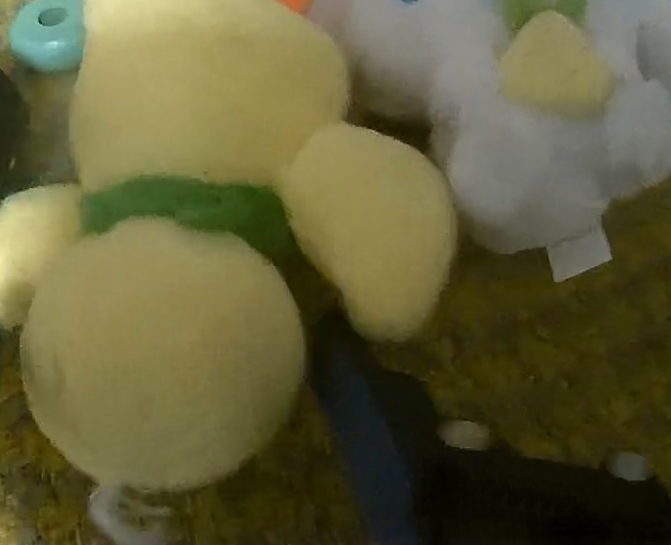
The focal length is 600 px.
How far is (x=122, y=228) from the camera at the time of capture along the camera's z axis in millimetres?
104

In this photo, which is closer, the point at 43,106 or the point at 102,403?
the point at 102,403

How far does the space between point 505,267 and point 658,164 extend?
5.5 centimetres

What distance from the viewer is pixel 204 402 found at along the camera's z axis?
0.312ft

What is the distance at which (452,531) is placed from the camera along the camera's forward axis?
7.1 centimetres

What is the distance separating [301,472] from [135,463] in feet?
0.160

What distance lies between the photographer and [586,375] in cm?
15.6

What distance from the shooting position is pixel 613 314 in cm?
16.5

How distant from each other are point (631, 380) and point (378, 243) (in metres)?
0.098

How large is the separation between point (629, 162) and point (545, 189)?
2.4 cm

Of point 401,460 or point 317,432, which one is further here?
point 317,432

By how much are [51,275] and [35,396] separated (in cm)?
2.2

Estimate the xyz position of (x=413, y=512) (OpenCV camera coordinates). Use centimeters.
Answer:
(1.2, 3.2, 7.7)

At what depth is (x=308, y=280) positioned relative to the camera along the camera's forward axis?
12.0 centimetres

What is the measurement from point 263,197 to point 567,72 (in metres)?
0.073

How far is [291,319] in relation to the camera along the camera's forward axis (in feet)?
0.352

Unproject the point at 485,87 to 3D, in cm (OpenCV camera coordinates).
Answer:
(3.4, -3.8, 12.5)

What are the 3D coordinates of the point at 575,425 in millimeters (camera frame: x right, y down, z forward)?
(66, 41, 148)

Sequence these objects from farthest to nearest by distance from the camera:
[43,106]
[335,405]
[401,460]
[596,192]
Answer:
[43,106] > [596,192] > [335,405] > [401,460]

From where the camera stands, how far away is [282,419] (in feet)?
0.362

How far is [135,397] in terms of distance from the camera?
0.302ft

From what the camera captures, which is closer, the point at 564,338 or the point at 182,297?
the point at 182,297

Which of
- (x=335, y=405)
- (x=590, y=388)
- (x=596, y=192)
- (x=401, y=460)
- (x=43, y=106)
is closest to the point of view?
(x=401, y=460)
